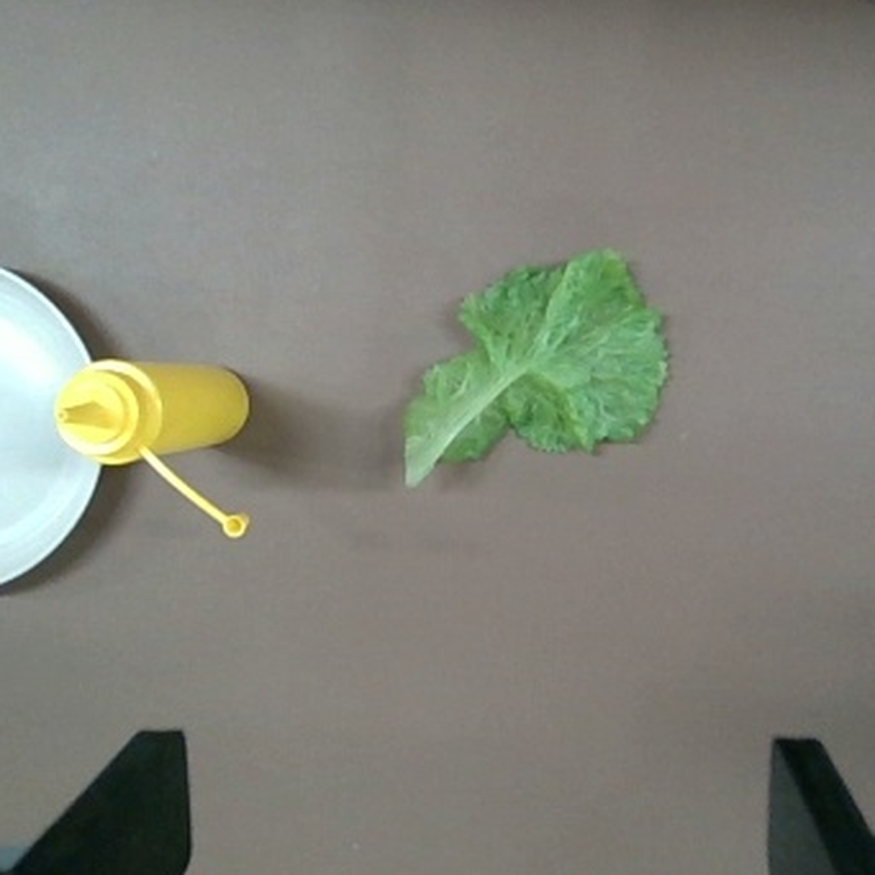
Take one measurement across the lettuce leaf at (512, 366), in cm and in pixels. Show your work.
Actual size ≈ 14.2 cm
Edges: (424, 384), (663, 337)
Size in pixels = √((663 − 424)² + (384 − 337)²) = 244 px
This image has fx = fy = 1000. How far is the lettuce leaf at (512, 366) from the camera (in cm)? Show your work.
Distance = focal length × actual size / size in pixels = 1000 × 14.2 / 244 = 58.2 cm
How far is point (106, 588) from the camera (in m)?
0.595
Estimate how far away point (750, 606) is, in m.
0.595
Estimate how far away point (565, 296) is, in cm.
57.1
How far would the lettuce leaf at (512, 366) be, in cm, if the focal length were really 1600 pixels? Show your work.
Distance = focal length × actual size / size in pixels = 1600 × 14.2 / 244 = 93.1 cm
